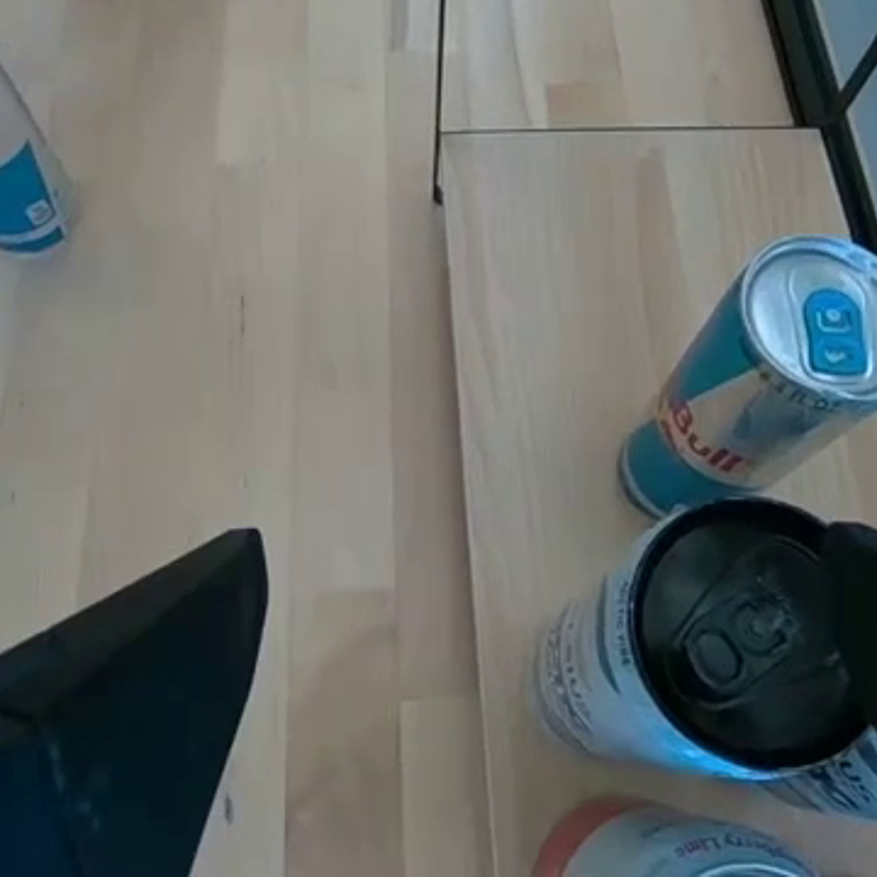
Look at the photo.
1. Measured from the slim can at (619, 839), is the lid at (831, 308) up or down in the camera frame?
up
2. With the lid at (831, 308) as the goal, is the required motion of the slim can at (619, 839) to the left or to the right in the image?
right
